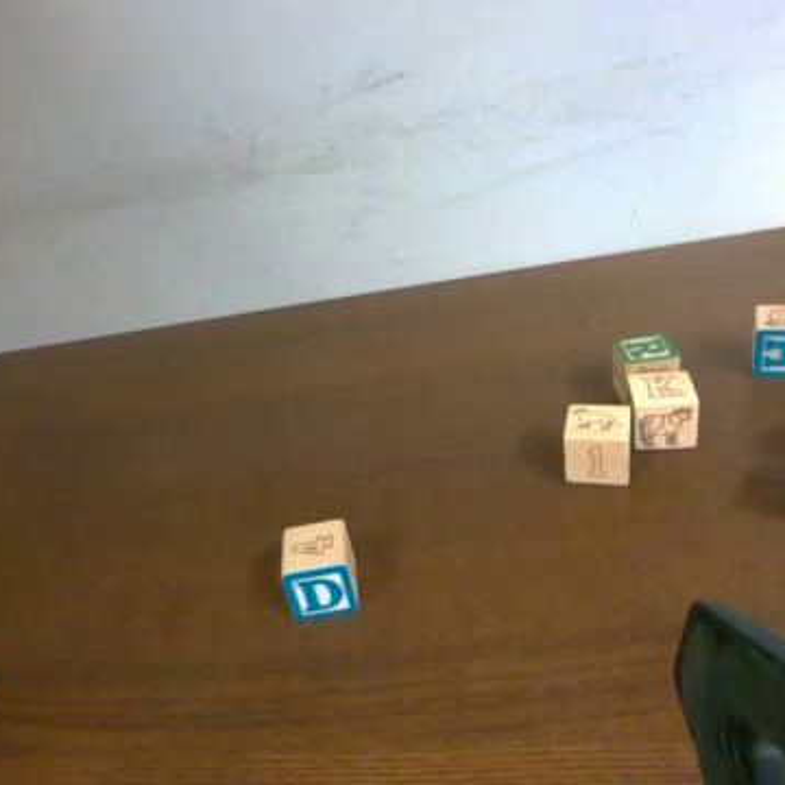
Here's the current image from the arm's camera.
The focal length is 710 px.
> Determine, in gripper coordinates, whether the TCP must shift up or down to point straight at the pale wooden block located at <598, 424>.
Down
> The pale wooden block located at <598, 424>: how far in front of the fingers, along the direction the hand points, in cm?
23.8 cm
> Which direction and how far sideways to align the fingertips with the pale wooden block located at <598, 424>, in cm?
Right: 12.9 cm
